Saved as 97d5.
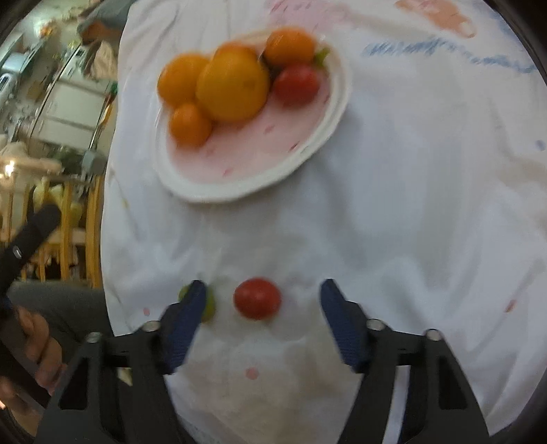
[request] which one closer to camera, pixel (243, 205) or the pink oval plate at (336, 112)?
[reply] The pink oval plate at (336, 112)
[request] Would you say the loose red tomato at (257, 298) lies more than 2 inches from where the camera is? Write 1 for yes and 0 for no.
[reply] 1
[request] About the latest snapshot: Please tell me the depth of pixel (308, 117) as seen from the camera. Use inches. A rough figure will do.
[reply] 6 inches
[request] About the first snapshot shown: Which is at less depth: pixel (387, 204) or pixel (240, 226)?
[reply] Pixel (387, 204)
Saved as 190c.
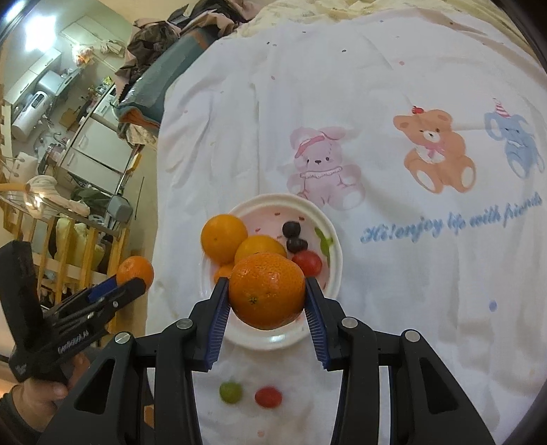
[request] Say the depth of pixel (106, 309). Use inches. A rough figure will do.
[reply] 5 inches
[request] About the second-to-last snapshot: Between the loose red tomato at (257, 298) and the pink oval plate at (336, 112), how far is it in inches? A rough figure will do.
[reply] 5 inches
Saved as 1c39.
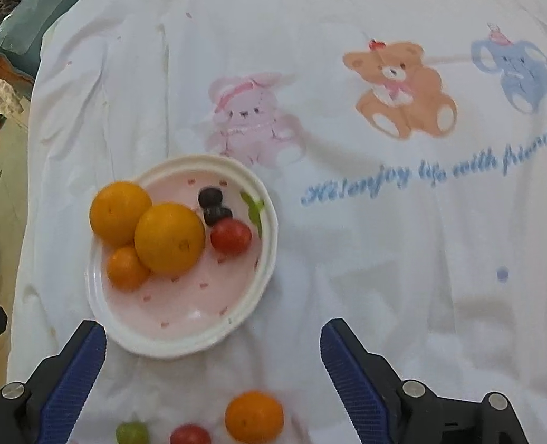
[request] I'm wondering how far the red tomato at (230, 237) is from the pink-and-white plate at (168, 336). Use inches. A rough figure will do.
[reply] 4 inches
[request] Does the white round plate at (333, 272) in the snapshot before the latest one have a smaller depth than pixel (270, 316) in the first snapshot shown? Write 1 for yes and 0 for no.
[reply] 0
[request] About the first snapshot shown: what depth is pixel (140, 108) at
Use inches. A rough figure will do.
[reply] 9 inches
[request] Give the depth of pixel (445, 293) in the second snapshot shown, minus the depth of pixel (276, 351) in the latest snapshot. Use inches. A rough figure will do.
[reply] -3 inches
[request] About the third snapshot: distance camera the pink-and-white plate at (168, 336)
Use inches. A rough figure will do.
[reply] 10 inches
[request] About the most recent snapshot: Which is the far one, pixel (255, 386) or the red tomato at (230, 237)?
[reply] The red tomato at (230, 237)
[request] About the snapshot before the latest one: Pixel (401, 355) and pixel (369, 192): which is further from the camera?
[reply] Pixel (369, 192)
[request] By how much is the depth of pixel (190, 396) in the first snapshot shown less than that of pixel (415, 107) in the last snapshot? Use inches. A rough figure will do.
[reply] 5 inches
